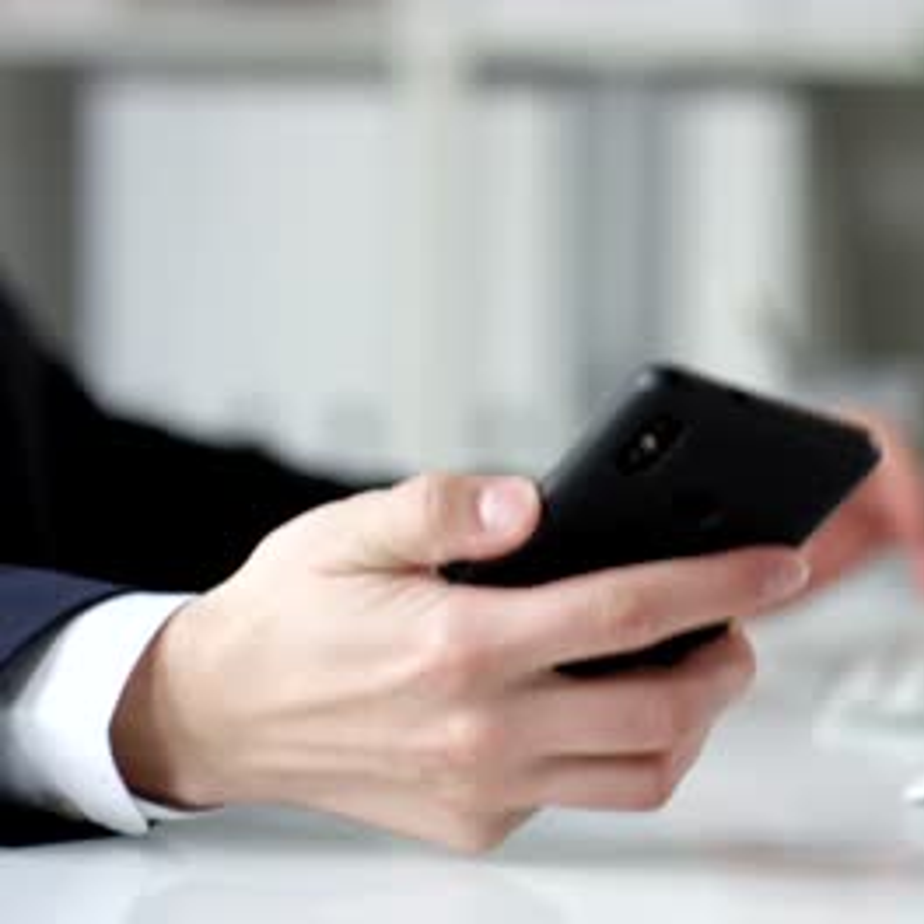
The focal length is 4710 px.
Q: Looking at the black smartphone, how wide is it?
A: 0.07 metres
